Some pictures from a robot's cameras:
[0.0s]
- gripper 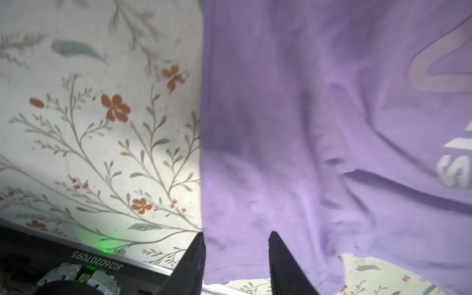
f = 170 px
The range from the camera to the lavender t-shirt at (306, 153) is 13.5 centimeters.
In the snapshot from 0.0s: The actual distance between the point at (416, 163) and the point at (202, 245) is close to 18.5 centimeters.
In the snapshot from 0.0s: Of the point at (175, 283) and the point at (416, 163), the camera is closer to the point at (175, 283).
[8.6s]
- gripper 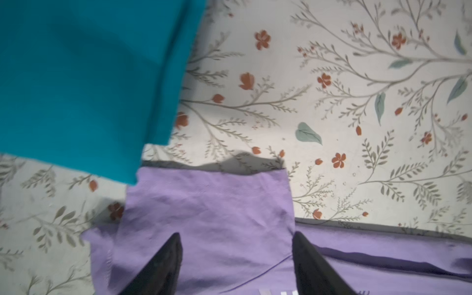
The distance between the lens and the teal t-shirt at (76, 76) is 8.9 centimeters.
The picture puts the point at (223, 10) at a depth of 15.5 centimeters.
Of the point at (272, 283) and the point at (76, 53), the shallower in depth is the point at (76, 53).
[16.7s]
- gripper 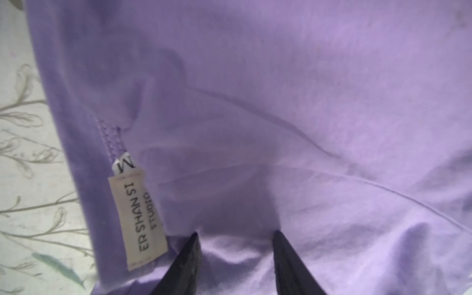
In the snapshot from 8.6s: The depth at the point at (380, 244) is 18.9 centimeters.
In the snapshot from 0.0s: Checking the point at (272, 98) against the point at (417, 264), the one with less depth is the point at (272, 98).
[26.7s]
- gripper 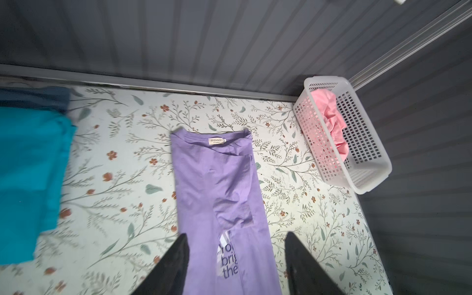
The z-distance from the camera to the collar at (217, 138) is 43.4 centimeters.
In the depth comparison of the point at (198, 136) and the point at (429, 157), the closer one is the point at (198, 136).
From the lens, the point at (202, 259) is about 33.1 centimeters away.
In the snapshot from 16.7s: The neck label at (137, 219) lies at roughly 8.3 centimeters from the camera.
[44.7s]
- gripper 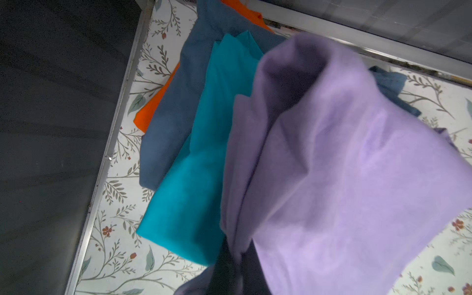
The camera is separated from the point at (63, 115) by 20.1 centimeters.
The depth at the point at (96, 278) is 22.6 centimeters.
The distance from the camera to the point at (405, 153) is 9.6 centimeters.
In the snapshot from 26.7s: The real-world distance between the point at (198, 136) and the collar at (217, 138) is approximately 4.9 centimeters.
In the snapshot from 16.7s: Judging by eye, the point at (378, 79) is 7.5 centimeters from the camera.
